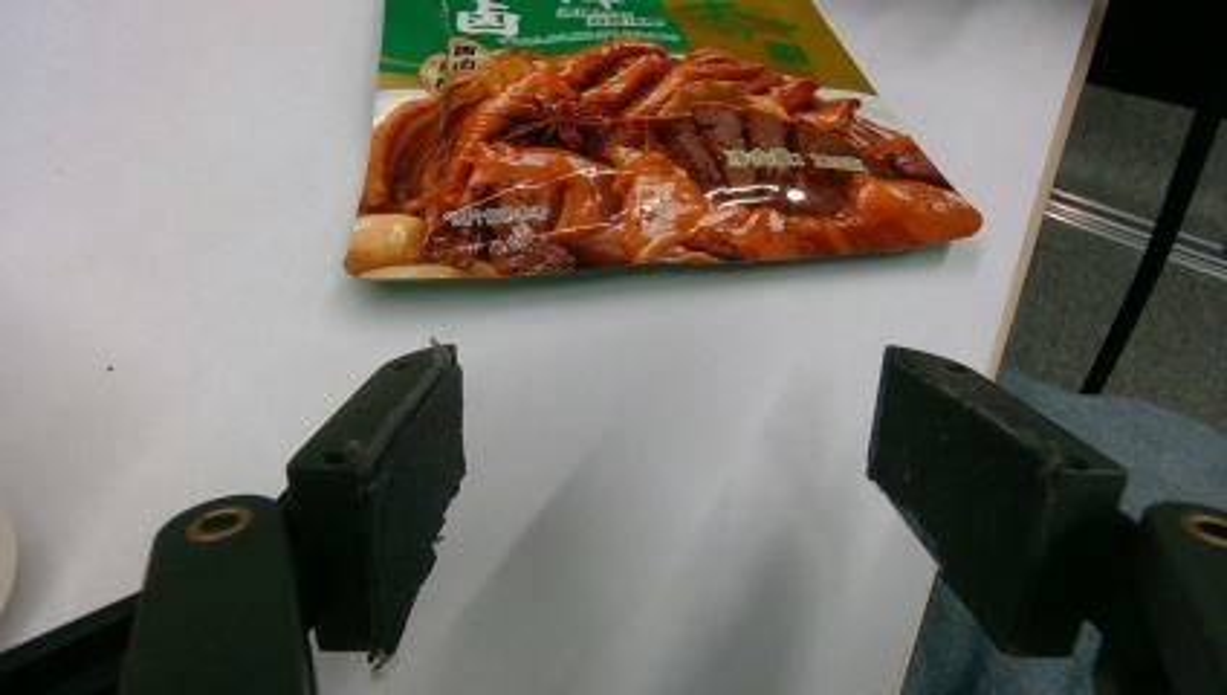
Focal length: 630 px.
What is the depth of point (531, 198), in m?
0.16
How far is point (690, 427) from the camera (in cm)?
14.1
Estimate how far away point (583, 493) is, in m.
0.13
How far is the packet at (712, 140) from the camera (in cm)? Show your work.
Real span ~ 16.1 cm
Endpoints: (371, 140), (913, 140)
Span in pixels = 913 - 371 = 542 px
Depth = focal length * real span / span in pixels = 630 * 16.1 / 542 = 18.7 cm
